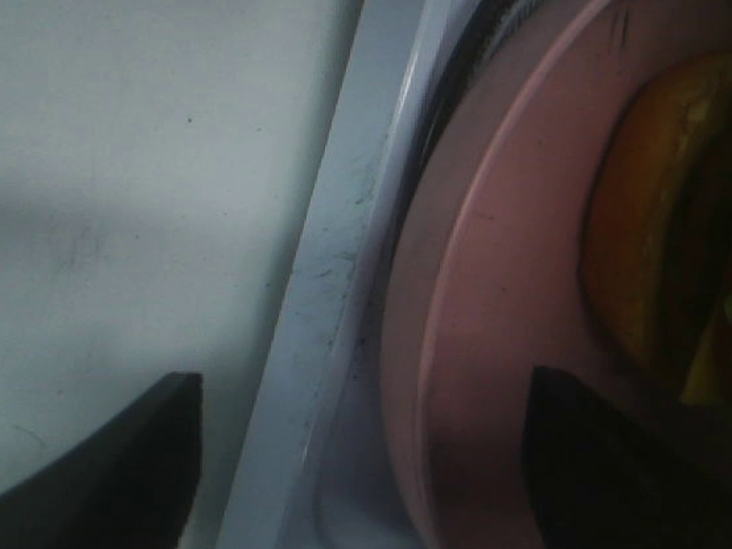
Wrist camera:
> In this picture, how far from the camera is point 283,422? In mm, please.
About 181 mm from the camera.
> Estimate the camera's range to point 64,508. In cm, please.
Somewhere near 7.5 cm.
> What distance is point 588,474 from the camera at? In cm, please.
Estimated at 9.5 cm.
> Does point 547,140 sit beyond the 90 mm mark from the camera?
Yes.
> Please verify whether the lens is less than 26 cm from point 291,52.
Yes.
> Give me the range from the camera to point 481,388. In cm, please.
Maybe 20.0 cm.
